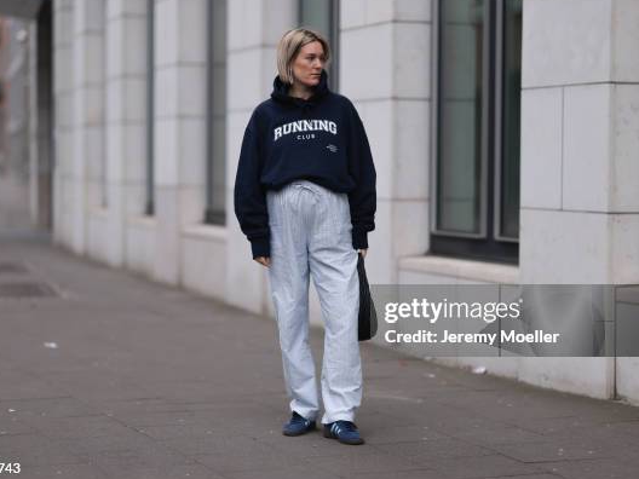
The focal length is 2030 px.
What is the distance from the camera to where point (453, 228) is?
14102 millimetres

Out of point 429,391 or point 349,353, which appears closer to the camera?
point 349,353

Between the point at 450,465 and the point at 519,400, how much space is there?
95.5 inches

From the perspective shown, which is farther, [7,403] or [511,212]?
[511,212]

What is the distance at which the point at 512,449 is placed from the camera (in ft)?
30.4

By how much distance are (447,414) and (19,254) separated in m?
18.3

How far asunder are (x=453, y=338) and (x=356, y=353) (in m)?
3.61

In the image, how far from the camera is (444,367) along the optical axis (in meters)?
13.1

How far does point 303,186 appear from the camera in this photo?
30.9ft

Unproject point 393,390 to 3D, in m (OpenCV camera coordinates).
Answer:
(0.43, 0.87, 11.68)

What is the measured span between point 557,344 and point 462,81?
2.94 meters

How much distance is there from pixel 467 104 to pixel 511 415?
378 cm

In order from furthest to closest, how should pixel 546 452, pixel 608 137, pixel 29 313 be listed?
pixel 29 313 > pixel 608 137 > pixel 546 452

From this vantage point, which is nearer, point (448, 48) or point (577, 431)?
point (577, 431)

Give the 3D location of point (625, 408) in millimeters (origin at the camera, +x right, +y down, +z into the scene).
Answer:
(1600, 884, 10631)

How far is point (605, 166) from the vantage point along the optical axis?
10.9 meters

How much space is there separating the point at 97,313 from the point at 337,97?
328 inches

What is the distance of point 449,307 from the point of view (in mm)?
13315

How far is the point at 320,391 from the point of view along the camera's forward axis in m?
11.7

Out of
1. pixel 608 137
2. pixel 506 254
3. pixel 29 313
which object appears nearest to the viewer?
pixel 608 137

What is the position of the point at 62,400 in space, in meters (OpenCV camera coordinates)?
(-1.41, 0.88, 11.07)

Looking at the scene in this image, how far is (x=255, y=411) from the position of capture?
10643mm

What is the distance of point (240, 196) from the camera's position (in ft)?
31.1
